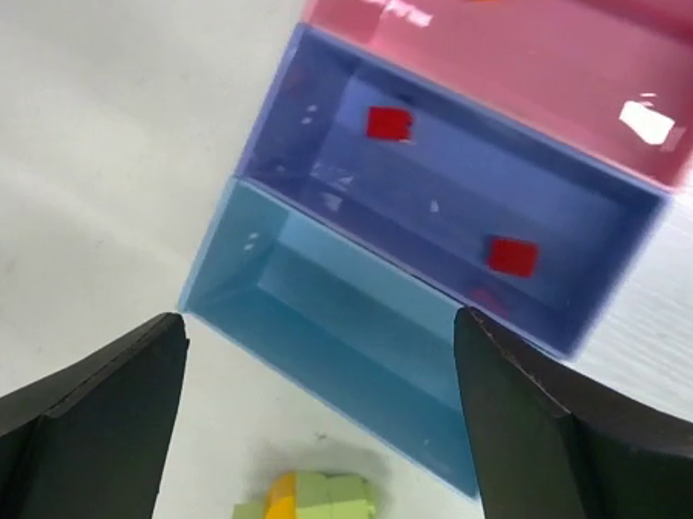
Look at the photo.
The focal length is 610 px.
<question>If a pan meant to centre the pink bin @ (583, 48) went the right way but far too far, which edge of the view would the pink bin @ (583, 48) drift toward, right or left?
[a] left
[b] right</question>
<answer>[a] left</answer>
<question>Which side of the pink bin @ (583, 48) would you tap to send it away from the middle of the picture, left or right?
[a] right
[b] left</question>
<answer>[b] left</answer>
